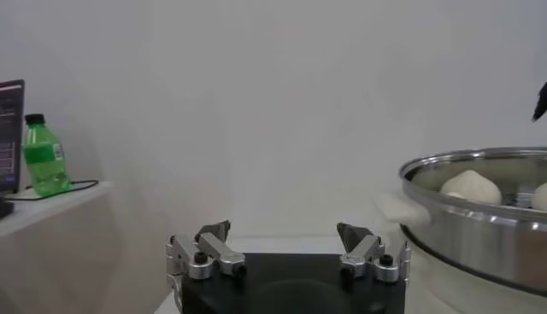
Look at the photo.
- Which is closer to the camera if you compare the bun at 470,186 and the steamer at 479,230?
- The steamer, by the look of it.
